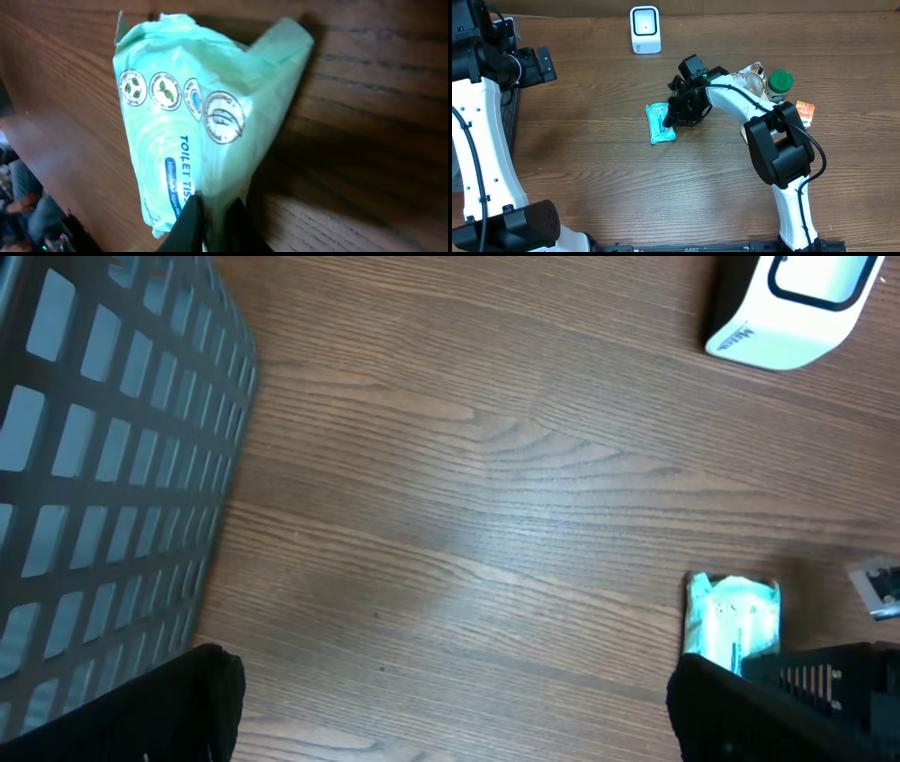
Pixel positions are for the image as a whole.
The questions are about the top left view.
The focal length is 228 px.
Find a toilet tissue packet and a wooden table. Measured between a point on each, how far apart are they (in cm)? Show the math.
Toilet tissue packet: pixel (203, 140), depth ≈ 7.3 cm
Wooden table: pixel (364, 174), depth ≈ 7.2 cm
Difference across the image ≈ 5.3 cm
Depth difference = 7.3 − 7.2 = 0.1 cm
Distance = √(difference across the image² + depth difference²) = √(5.3² + 0.1²) = 5.3 cm
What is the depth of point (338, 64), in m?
0.065
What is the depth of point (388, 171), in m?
0.068
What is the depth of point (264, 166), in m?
0.096
